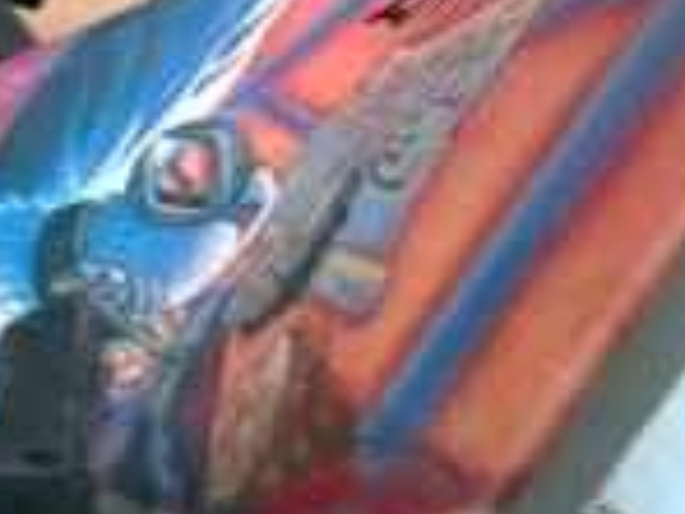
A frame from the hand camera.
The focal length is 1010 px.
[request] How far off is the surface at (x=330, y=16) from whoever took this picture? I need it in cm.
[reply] Approx. 12.6 cm.
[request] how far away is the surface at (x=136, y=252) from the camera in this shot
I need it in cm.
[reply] Approx. 12.6 cm.
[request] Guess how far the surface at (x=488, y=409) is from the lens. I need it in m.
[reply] Approx. 0.062 m.
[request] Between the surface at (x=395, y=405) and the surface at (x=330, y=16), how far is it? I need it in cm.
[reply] Approx. 7.0 cm.
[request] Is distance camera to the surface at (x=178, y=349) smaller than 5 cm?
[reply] No.
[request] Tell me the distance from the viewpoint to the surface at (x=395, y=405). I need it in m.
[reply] Approx. 0.069 m.
